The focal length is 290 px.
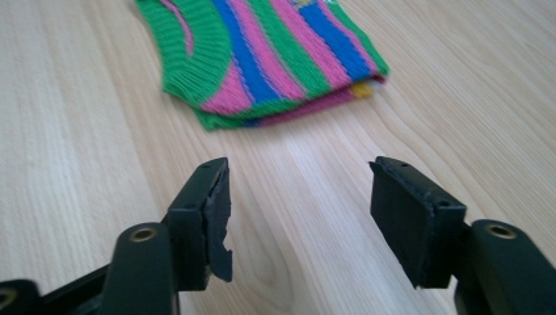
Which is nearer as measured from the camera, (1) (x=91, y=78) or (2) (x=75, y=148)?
(2) (x=75, y=148)

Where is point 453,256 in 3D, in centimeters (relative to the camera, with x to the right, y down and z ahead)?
(4.4, 2.5, 7.0)

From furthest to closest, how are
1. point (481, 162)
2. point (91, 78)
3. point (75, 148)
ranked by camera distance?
point (481, 162)
point (91, 78)
point (75, 148)

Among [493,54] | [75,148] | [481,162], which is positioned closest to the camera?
[75,148]

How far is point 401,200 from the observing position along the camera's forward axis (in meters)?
0.08

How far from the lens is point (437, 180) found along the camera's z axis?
0.18 meters

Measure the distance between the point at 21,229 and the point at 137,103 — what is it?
0.08m

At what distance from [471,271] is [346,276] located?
0.09 metres

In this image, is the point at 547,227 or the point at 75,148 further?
the point at 547,227

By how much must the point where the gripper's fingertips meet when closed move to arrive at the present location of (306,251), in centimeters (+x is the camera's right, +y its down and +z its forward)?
(0.6, 4.1, 3.3)

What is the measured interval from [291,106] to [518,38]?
246mm

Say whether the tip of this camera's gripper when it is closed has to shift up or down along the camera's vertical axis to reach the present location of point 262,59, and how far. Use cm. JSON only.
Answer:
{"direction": "up", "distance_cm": 6.7}

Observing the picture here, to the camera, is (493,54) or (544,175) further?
(493,54)

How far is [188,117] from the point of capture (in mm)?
166

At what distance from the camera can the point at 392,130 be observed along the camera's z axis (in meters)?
0.19

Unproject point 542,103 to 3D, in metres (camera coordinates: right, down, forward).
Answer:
(0.210, -0.043, 0.225)

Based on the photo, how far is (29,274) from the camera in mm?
120

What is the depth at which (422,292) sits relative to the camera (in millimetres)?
145

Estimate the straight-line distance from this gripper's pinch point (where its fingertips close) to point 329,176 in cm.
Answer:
5.8

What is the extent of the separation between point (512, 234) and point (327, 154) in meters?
0.11

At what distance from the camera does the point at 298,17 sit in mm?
194

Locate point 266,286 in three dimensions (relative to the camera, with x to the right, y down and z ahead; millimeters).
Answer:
(-5, 61, 135)

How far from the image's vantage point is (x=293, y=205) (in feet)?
0.51

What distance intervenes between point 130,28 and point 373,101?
6.75 inches

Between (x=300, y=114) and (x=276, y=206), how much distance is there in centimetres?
6.1

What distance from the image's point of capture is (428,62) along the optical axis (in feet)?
0.74

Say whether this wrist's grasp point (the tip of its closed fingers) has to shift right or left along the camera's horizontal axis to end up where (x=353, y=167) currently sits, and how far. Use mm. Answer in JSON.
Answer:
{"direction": "right", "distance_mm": 37}
